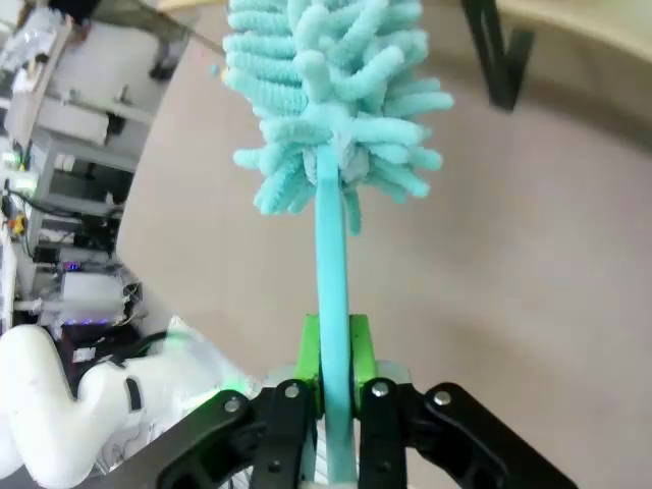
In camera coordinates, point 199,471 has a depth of 8.5 cm.
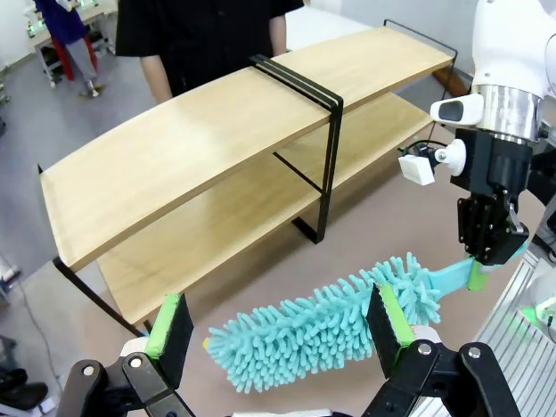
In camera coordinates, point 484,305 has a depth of 59.0 cm.
